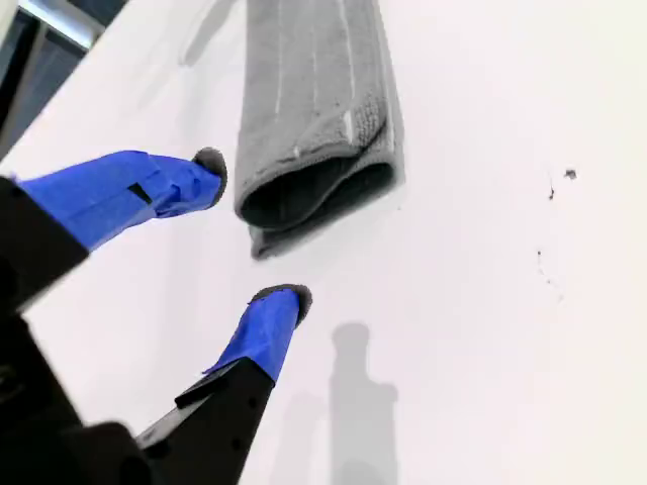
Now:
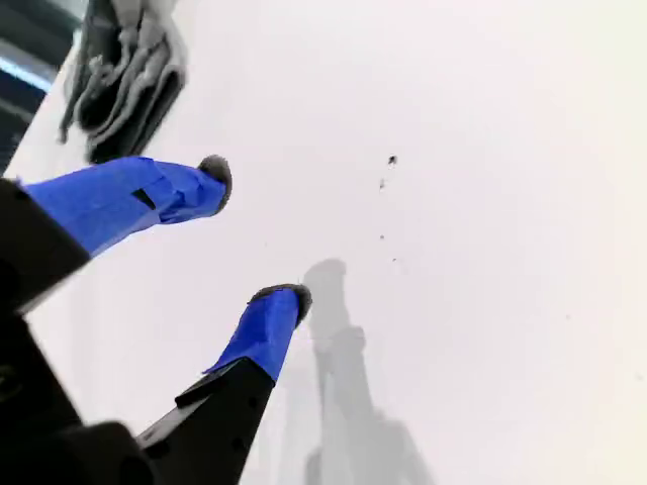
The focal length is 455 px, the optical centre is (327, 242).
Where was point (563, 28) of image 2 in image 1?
out of view
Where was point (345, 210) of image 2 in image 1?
[500, 206]
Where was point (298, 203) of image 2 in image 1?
[447, 179]
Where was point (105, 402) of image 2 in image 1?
[198, 293]
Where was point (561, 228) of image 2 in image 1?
out of view
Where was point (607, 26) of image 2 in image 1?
out of view
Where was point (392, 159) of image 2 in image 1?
[572, 173]
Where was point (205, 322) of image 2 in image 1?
[317, 259]
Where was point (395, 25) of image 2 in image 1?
[616, 22]
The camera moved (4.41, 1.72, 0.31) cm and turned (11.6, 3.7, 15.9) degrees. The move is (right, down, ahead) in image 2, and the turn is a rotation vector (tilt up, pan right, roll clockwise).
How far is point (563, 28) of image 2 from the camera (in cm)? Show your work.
Match in image 1: out of view, so can't triangulate
Estimated depth: about 13.3 cm
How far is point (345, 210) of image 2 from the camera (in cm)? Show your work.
Match in image 1: (500, 206)
Lens distortion: small
Corrected for the turn = (500, 206) rotated by (-11.6, -3.7, -15.9) degrees = (463, 256)
Parallax in x = 463 - 345 = 118 px
Pixels from centre = 463 - 327 = 136 px
Depth = (focal length * move right - pixels from centre * move ahead) / parallax = (455 * 4.41 - 136 * 0.31) / 118 = (2006.55 - 42.16) / 118 = 1964.39 / 118 = 16.6 cm
